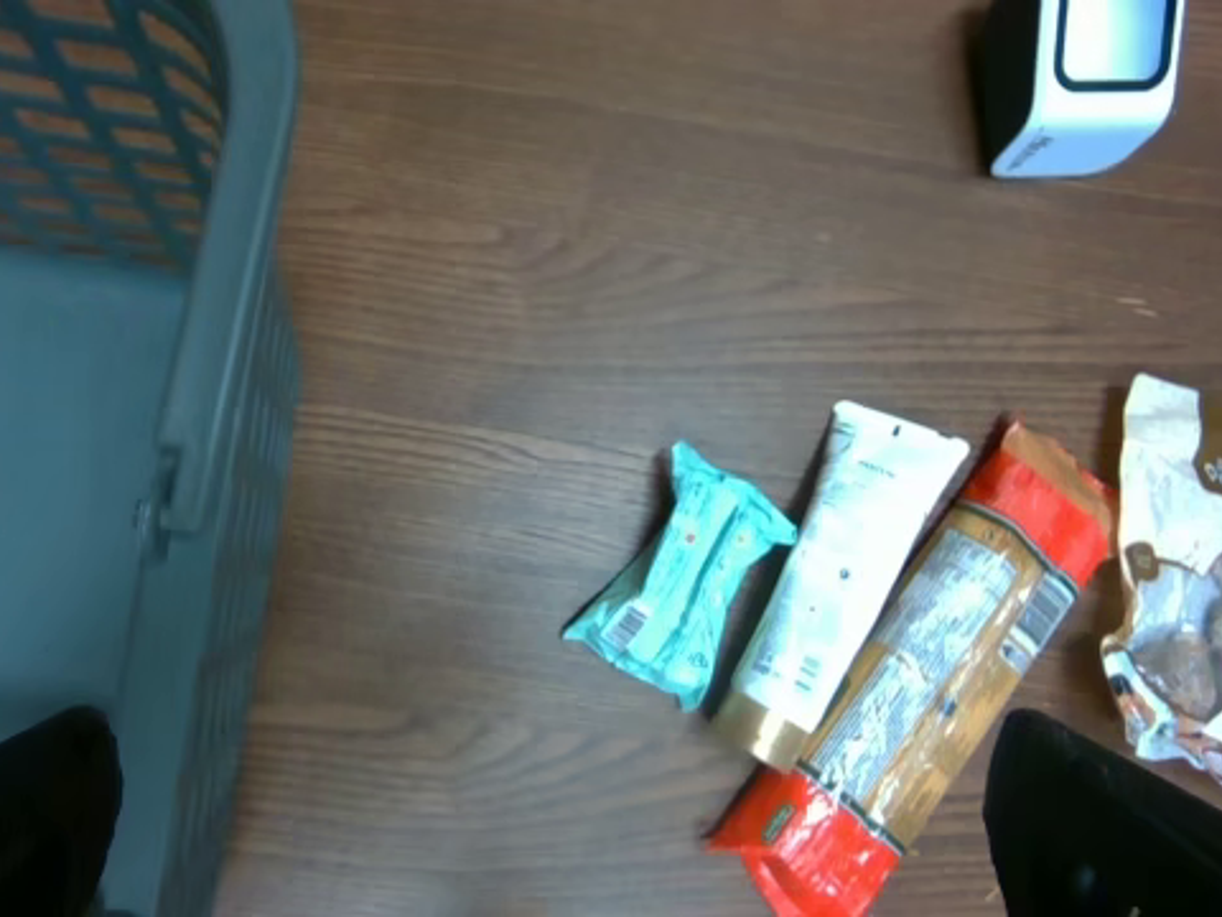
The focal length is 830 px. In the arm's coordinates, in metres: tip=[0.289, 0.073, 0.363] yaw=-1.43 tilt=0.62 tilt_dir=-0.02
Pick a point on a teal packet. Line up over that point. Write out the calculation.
Teal packet: at (653, 622)
Where the gripper would land: (463, 624)
Error right in the picture ≈ 0.099 m
Error up in the picture ≈ 0.002 m
Picture right, in the arm's axes = (cos(yaw), sin(yaw)) = (cos(-1.43), sin(-1.43)) = (0.140, -0.990)
Picture up, in the arm's axes = (-sin(yaw), cos(yaw)) = (0.990, 0.140)
Move = error right × picture right + error up × picture up = 0.099 × (0.140, -0.990) + 0.002 × (0.990, 0.140) = (0.016, -0.098) m
Goal = tip + move = (0.289, 0.073) + (0.016, -0.098) = (0.305, -0.025) m
Length of the move = √(0.016² + (-0.098)²) = 0.099 m
Lined up before the move (within 0.02 m)? 0.099 ≥ 0.02, so no
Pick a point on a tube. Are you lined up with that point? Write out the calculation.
Tube: at (889, 467)
Where the gripper would land: (463, 624)
Error right in the picture ≈ 0.236 m
Error up in the picture ≈ 0.089 m
Picture right, in the arm's axes = (cos(yaw), sin(yaw)) = (cos(-1.43), sin(-1.43)) = (0.140, -0.990)
Picture up, in the arm's axes = (-sin(yaw), cos(yaw)) = (0.990, 0.140)
Move = error right × picture right + error up × picture up = 0.236 × (0.140, -0.990) + 0.089 × (0.990, 0.140) = (0.121, -0.221) m
Goal = tip + move = (0.289, 0.073) + (0.121, -0.221) = (0.410, -0.148) m
Length of the move = √(0.121² + (-0.221)²) = 0.252 m
Lined up (within 0.02 m)? 0.252 ≥ 0.02, so no
